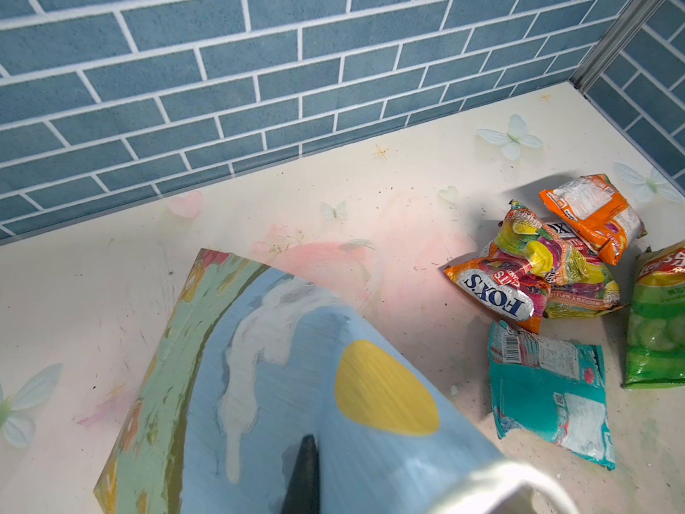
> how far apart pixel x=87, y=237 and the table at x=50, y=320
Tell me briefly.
The table at x=50, y=320 lies at a distance from pixel x=87, y=237 of about 119 mm.
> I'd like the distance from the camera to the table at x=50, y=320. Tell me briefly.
In this image, the depth of the table at x=50, y=320 is roughly 338 mm.
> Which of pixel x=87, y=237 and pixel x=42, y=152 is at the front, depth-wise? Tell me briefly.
Checking pixel x=87, y=237 against pixel x=42, y=152, the one with less depth is pixel x=42, y=152.
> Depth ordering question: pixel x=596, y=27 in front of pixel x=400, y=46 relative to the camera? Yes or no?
no
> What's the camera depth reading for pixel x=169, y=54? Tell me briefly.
The distance from the camera to pixel x=169, y=54 is 326 mm.
